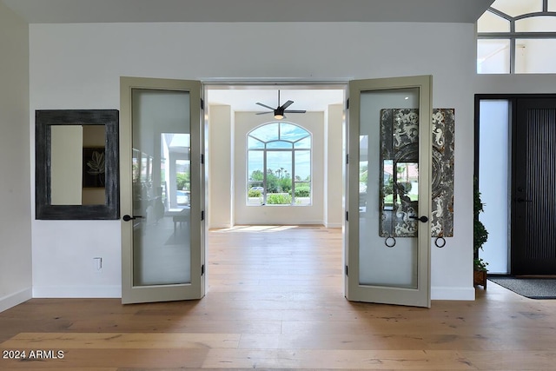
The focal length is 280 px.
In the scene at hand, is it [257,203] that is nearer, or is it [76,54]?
[76,54]

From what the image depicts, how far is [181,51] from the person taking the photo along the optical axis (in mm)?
3109

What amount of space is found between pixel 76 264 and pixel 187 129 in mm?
1938

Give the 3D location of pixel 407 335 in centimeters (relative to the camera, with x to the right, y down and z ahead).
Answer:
(107, 125, 233)

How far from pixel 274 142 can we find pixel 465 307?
6.56 meters

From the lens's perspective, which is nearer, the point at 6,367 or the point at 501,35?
the point at 6,367

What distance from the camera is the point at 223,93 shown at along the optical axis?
684cm

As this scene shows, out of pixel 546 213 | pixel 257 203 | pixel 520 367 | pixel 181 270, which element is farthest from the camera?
pixel 257 203

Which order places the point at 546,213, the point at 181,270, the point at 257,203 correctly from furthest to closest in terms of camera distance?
the point at 257,203 > the point at 546,213 > the point at 181,270

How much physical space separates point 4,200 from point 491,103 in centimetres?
577

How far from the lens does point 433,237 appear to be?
3107mm

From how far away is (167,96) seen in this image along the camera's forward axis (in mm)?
3064

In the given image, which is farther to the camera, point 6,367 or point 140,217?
point 140,217

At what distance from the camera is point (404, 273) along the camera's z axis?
9.91ft

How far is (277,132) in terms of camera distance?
856 centimetres

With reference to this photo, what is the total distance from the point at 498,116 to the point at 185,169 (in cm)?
407

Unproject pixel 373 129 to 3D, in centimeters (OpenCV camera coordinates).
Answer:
(105, -62, 306)

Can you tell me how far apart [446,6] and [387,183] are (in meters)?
1.87

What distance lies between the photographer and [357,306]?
2.91 m

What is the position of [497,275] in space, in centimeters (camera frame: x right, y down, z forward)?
(292, 120, 375)

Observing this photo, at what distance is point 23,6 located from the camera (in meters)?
2.86

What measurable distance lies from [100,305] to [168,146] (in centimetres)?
180

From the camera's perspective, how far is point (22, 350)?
2125 millimetres
